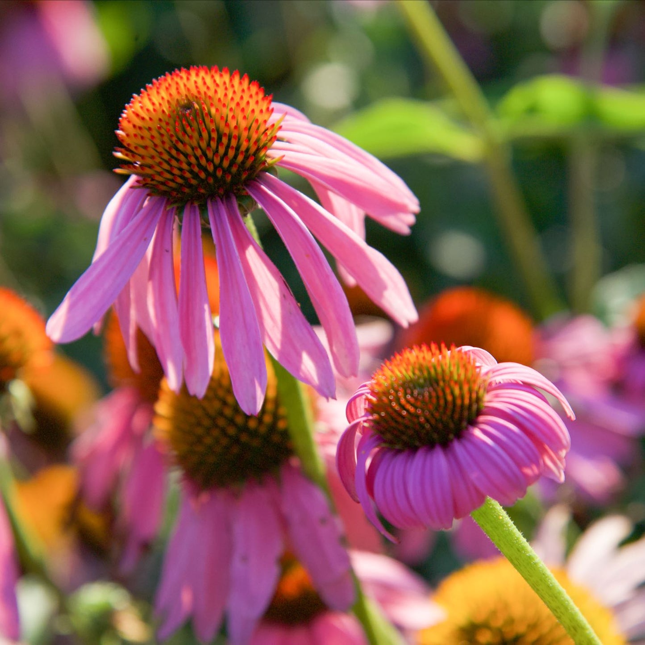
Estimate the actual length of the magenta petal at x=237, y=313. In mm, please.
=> 41
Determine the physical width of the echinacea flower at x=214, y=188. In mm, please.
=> 68
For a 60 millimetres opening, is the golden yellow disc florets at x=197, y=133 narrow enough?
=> yes
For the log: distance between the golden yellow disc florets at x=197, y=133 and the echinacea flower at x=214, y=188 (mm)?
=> 14
